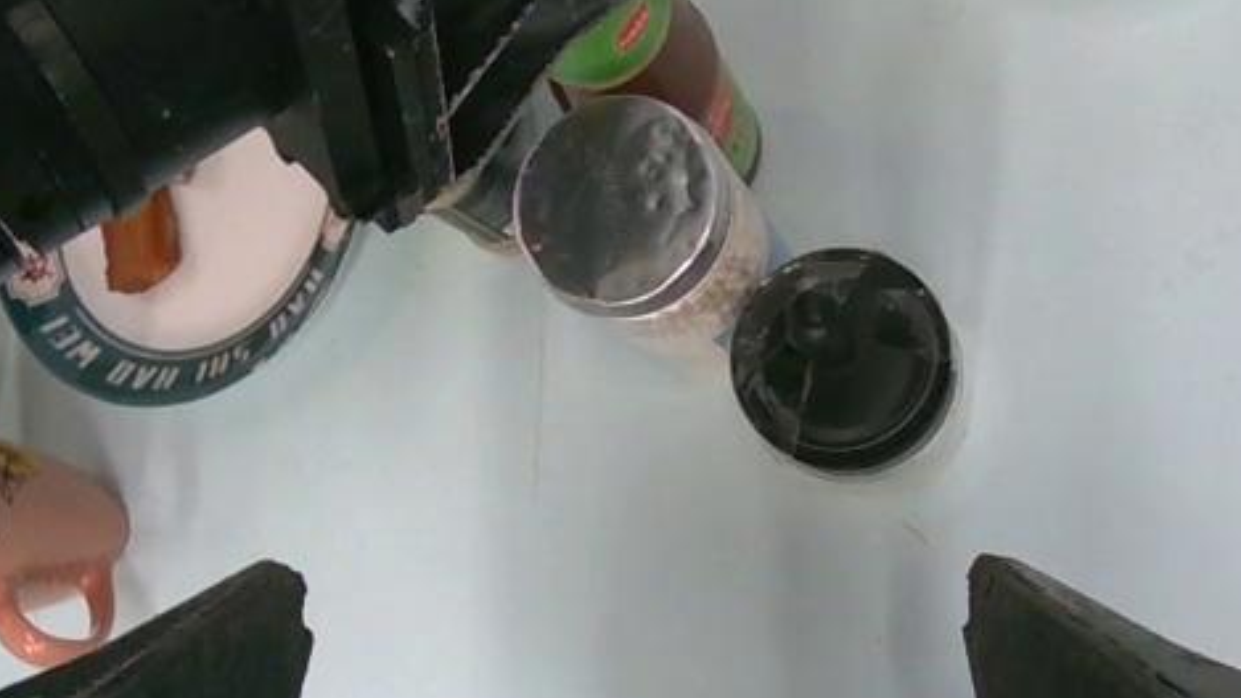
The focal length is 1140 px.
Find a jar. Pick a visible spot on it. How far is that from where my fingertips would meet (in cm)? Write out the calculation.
Where the fingertips would meet: at (632, 579), depth: about 14.9 cm
Jar: at (845, 355), depth: about 30.8 cm
Forward = object depth - fingertip depth = 30.8 - 14.9 = 15.9 cm
Right of the fingertips: about 5.7 cm
Down from the fingertips: about -4.2 cm
Straight-line distance = sqrt(forward^2 + right^2 + down^2) = sqrt(15.9^2 + 5.7^2 + (-4.2)^2) = 17.4 cm
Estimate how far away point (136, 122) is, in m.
0.193
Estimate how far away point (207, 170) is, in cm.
50.8
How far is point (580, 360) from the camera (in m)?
0.454
